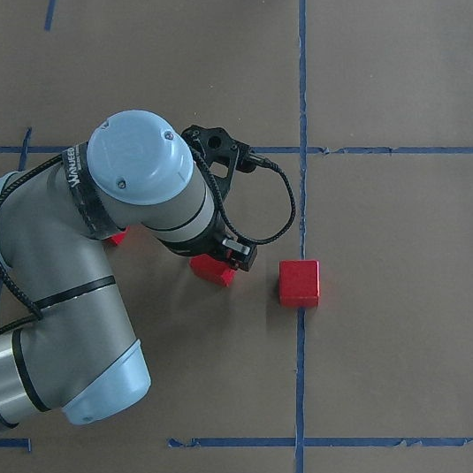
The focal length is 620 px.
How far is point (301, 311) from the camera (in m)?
0.81
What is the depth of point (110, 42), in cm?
96.5
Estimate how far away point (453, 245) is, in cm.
85.1
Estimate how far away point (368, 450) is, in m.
0.75
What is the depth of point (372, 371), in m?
0.79
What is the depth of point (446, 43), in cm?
97.0
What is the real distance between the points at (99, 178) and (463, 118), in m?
0.59
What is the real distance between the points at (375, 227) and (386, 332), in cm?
14.7
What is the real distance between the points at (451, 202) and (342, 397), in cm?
30.7
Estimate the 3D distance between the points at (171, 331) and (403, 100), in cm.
47.3
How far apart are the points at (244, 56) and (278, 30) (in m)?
0.07
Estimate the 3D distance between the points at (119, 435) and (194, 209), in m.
0.35
